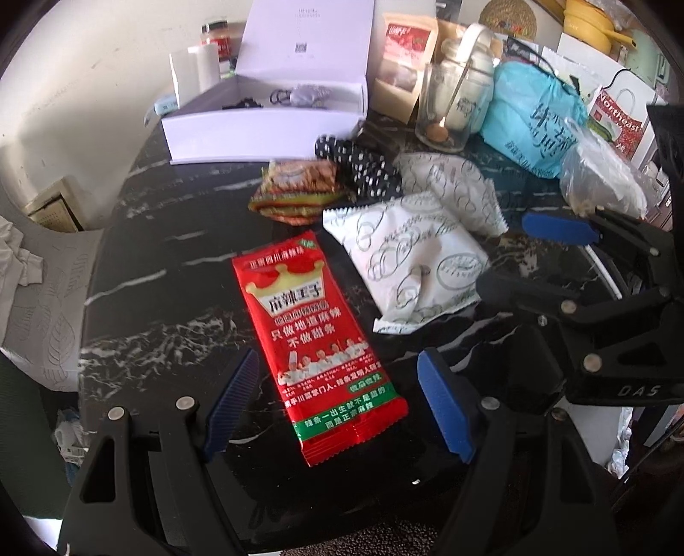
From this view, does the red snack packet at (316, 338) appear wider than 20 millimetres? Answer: yes
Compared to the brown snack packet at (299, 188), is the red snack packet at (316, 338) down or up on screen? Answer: down
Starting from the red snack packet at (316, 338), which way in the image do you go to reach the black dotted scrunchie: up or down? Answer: up
